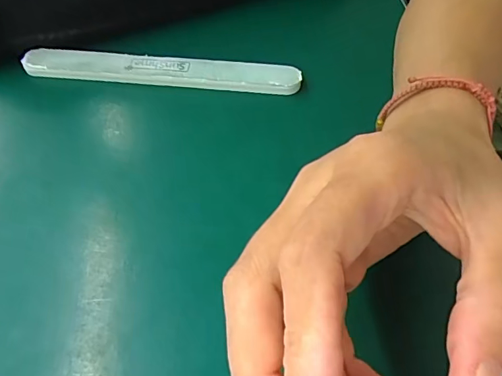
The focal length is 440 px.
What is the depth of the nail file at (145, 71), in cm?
27.8
